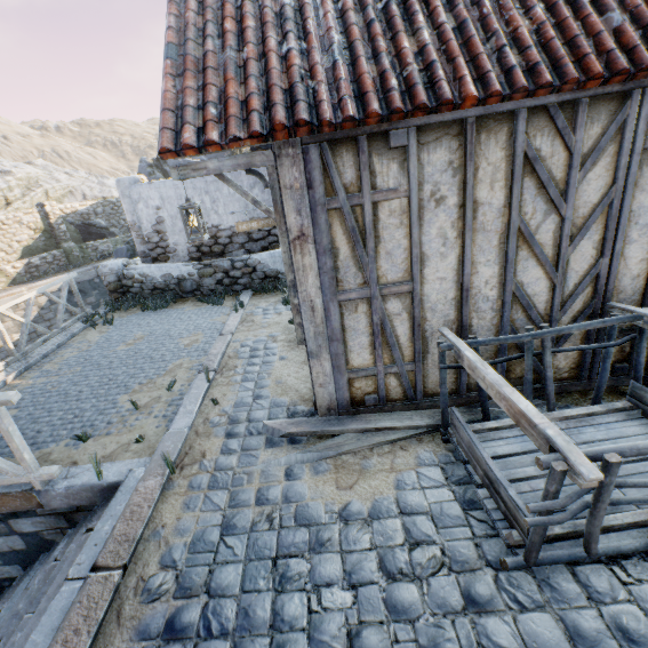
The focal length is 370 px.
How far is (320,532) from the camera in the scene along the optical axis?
2902 millimetres

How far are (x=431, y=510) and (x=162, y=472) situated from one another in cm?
263

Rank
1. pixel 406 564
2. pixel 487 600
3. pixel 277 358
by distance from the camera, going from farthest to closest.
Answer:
pixel 277 358, pixel 406 564, pixel 487 600

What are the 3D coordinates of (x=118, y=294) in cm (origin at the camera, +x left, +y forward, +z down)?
(585, 1014, -83)

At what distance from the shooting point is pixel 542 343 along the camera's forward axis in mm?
3508

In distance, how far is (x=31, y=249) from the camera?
17290mm

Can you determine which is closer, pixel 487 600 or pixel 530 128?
pixel 487 600

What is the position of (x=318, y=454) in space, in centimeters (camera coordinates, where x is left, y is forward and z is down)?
(7, 367, 133)

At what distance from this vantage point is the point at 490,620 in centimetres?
223

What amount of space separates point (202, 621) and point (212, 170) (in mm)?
4999

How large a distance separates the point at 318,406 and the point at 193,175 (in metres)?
3.61

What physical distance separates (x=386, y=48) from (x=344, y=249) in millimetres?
1712

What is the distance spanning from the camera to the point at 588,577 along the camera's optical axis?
2.40 m

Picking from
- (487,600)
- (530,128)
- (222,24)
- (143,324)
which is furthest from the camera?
(143,324)

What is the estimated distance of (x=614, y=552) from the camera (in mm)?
2423

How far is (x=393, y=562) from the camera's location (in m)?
2.61

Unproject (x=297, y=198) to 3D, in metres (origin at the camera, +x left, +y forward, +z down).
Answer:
(0.24, 3.28, -1.11)

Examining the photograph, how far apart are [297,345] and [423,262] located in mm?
3141

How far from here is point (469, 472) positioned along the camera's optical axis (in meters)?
3.15

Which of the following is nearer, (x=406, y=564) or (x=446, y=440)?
(x=406, y=564)

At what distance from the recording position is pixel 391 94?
296 cm

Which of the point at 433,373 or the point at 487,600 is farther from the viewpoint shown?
the point at 433,373

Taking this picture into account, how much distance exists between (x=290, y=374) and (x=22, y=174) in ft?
94.1
